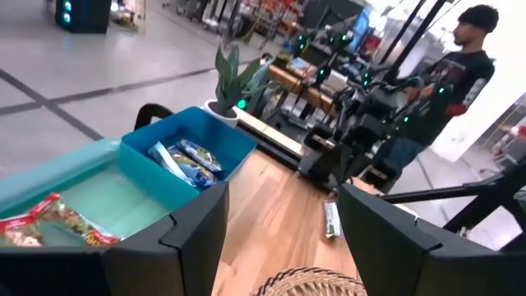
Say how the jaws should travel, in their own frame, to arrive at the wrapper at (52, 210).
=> left 29.2 centimeters; down 13.9 centimeters; forward 20.2 centimeters
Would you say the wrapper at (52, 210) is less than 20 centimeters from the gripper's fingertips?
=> no
